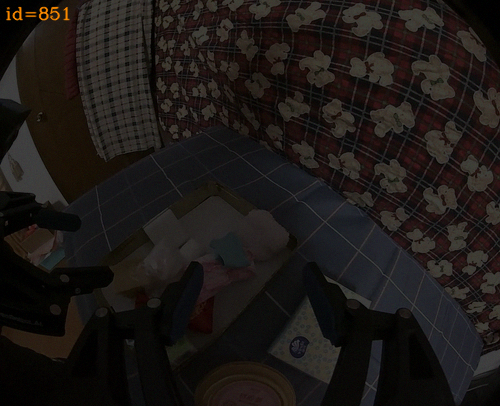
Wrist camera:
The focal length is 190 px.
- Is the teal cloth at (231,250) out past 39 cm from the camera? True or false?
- false
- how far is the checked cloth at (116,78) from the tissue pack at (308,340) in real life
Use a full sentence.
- In the real scene, the tissue pack at (308,340) and the checked cloth at (116,78) are separated by 112 cm, point to point.
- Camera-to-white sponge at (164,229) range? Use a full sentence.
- The white sponge at (164,229) appears at a camera distance of 27 cm.
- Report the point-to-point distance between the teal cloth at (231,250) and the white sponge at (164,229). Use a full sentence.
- A straight line from the teal cloth at (231,250) to the white sponge at (164,229) would be 12 cm long.
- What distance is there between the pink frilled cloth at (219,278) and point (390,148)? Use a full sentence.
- Point (390,148) lies at a distance from the pink frilled cloth at (219,278) of about 34 cm.
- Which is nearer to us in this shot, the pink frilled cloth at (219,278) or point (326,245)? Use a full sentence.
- The nearer to the camera, of the pink frilled cloth at (219,278) and point (326,245), is the pink frilled cloth at (219,278).
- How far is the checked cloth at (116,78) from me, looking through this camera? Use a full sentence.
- Relative to the camera, the checked cloth at (116,78) sits at a depth of 55 cm.
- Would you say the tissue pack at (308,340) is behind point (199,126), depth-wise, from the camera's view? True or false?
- false
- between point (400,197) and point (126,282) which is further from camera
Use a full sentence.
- Measured from the camera, the farther of point (400,197) and point (126,282) is point (400,197).
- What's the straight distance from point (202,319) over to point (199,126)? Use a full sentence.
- As the crow flies, point (202,319) to point (199,126) is 74 cm.
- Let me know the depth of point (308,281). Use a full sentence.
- The range from the camera to point (308,281) is 11 cm.
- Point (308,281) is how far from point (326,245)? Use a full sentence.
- The estimated distance from point (308,281) to point (326,245) is 25 cm.
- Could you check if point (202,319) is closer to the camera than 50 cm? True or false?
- true
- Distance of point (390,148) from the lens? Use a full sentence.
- Point (390,148) lies at roughly 26 cm from the camera.
